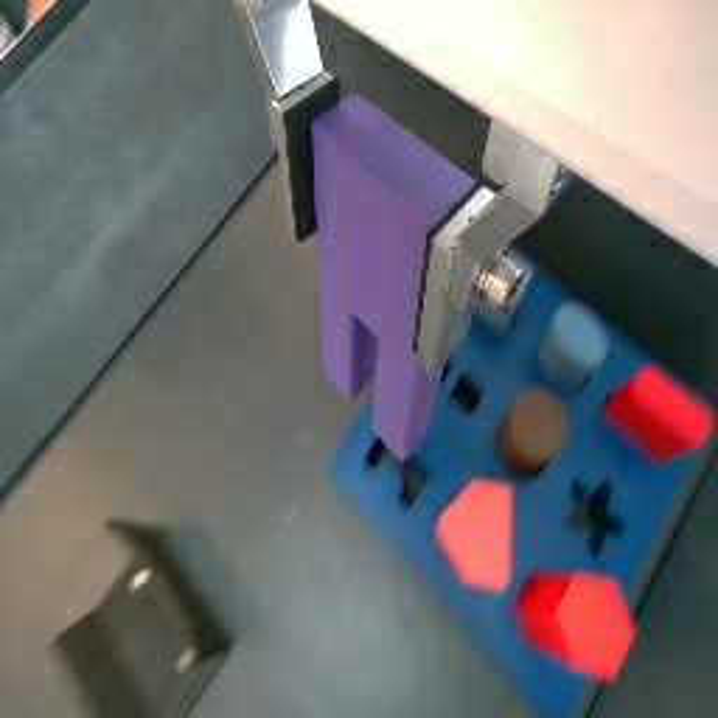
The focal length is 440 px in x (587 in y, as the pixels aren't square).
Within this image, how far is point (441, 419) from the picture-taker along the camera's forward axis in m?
0.38

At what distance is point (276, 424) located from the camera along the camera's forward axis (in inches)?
17.87

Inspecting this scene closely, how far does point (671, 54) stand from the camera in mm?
56

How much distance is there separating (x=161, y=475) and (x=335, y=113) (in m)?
0.40

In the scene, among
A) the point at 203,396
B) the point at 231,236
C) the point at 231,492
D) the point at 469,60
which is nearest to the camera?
the point at 469,60

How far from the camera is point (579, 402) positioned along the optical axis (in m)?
0.37

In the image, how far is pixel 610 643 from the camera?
0.24m

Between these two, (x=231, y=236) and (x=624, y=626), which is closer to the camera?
(x=624, y=626)

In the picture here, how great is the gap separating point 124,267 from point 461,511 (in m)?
0.41

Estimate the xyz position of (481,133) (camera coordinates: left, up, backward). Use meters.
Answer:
(-0.128, 0.167, -0.430)

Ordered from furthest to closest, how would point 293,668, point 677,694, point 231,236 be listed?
point 231,236, point 293,668, point 677,694

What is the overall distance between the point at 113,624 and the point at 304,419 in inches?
9.19

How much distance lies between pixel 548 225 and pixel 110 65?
0.47 meters

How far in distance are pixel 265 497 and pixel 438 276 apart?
36.2cm

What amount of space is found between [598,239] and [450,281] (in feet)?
1.18

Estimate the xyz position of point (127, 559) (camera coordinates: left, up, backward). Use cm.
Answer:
(22.5, -15.2, -43.7)

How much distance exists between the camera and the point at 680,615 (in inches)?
13.68

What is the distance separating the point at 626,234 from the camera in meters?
0.38

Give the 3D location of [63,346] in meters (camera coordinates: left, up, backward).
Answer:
(0.313, 0.010, -0.471)

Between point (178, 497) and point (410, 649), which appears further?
point (178, 497)

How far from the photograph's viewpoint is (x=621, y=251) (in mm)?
388

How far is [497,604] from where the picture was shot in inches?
13.38

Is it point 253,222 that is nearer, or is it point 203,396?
point 203,396
